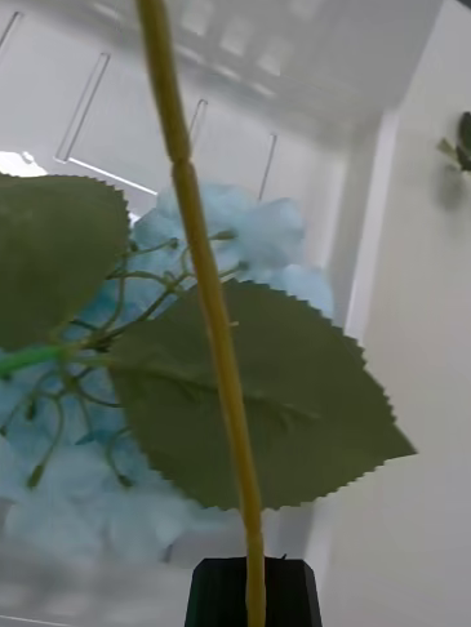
Determine the distance from the spot at (334, 63) to the spot at (405, 183).
(a) 22.6 centimeters
(b) 10.5 centimeters
(c) 4.9 centimeters
b
depth from camera for the spot at (189, 537)
(a) 6.3 centimeters
(b) 12.4 centimeters
(c) 24.5 centimeters
c
The spot at (300, 119) is how far from the camera?
(a) 65.1 centimeters
(b) 254.2 centimeters
(c) 128.7 centimeters
(d) 33.0 centimeters
d
dist the spot at (189, 537) to the spot at (50, 139)?
(a) 21.5 centimeters
(b) 38.3 centimeters
a
Which of the spot at (405, 183) and the spot at (334, 63) is the camera farther from?
(a) the spot at (334, 63)
(b) the spot at (405, 183)
b
What is the direct line distance between the spot at (43, 421) and the spot at (300, 119)?
(a) 24.3 centimeters
(b) 169.2 centimeters
(c) 88.6 centimeters
(d) 46.4 centimeters
a
Is the gap between the camera and the spot at (43, 421) smaller than 9 centimeters?
(a) Yes
(b) No
b
How far away does the spot at (50, 139) sit from the point where this was shot?
(a) 27.0 centimeters
(b) 17.4 centimeters
a
